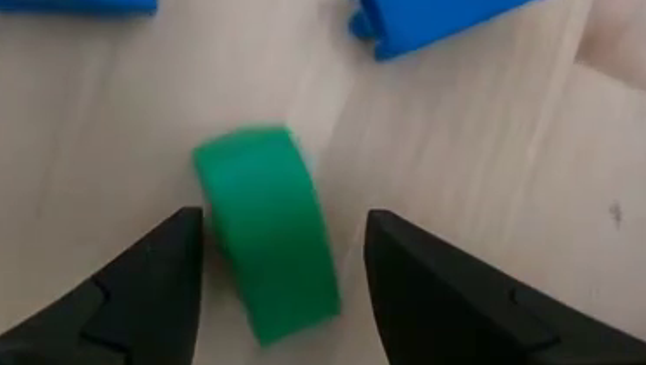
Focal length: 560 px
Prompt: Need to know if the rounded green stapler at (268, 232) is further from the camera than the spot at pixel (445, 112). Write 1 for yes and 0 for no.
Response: 0

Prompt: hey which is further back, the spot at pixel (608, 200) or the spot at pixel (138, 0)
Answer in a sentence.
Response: The spot at pixel (608, 200) is farther.

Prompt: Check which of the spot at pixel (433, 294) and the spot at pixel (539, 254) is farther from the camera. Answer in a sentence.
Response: The spot at pixel (539, 254) is the farther one.

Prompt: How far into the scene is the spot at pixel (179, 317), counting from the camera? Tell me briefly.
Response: Looks like 3.3 inches.

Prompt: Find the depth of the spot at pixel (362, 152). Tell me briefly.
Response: Somewhere near 4.7 inches.

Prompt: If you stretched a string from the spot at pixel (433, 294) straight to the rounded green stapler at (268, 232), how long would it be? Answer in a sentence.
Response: I get 1.2 inches.

